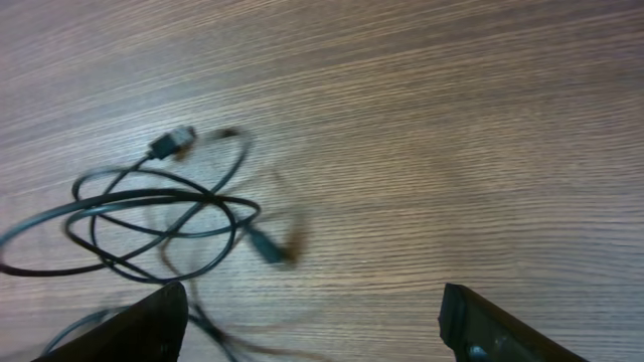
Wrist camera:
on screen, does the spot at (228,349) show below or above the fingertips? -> Below
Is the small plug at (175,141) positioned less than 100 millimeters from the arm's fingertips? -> No
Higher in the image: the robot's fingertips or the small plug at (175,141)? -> The small plug at (175,141)
